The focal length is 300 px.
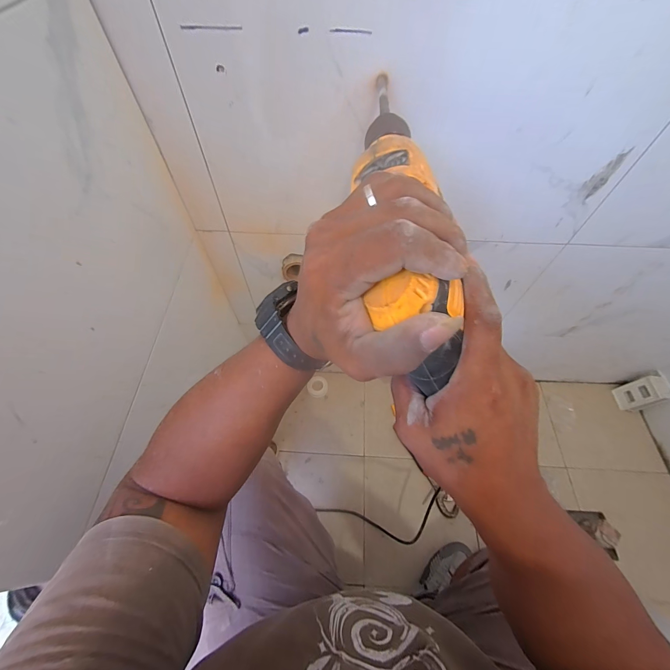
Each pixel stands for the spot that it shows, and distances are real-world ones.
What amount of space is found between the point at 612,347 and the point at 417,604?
3.655 ft

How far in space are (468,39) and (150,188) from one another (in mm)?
410

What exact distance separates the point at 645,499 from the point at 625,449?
0.15 meters

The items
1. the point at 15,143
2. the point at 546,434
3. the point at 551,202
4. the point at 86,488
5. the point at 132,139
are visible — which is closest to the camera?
the point at 15,143

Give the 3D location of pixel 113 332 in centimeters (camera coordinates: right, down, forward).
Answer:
(-25.2, -0.3, 34.6)

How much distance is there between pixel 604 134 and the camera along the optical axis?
0.39m

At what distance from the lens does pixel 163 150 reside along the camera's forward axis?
423 millimetres

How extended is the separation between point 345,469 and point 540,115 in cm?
86.4

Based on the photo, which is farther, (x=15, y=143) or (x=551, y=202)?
(x=551, y=202)

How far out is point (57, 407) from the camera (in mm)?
277

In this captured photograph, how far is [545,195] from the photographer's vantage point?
18.08 inches

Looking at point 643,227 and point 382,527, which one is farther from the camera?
point 382,527

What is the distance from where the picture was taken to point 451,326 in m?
0.14

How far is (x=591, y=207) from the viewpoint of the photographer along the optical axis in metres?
0.48

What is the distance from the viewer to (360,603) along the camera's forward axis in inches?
14.26

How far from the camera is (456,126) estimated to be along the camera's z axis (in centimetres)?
38.0

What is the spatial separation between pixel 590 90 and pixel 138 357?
631 mm

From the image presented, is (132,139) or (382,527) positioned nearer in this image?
(132,139)

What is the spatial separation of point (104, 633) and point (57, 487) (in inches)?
6.14

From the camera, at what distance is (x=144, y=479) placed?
25.9cm

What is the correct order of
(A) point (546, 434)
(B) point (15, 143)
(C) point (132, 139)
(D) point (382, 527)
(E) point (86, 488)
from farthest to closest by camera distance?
(A) point (546, 434), (D) point (382, 527), (C) point (132, 139), (E) point (86, 488), (B) point (15, 143)

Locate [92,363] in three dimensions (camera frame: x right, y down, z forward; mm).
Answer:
(-253, 30, 317)

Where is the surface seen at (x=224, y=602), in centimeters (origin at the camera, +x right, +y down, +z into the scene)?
(-14.8, 35.8, 40.9)
